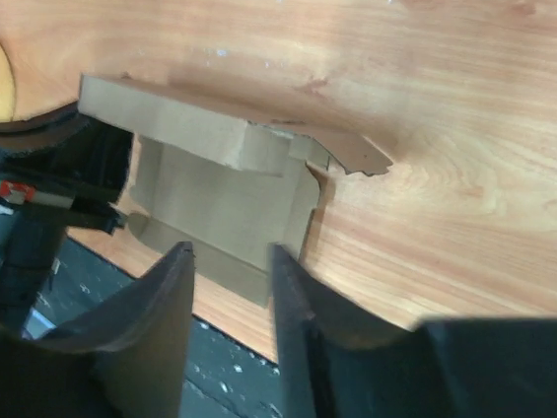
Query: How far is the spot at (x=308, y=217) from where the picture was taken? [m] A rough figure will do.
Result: 0.29
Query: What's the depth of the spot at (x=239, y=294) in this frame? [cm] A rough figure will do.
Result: 33
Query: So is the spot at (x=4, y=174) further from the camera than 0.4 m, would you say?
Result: no
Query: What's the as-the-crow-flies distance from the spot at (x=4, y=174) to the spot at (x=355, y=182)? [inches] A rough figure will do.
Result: 8
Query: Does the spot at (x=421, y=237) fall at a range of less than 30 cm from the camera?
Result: yes
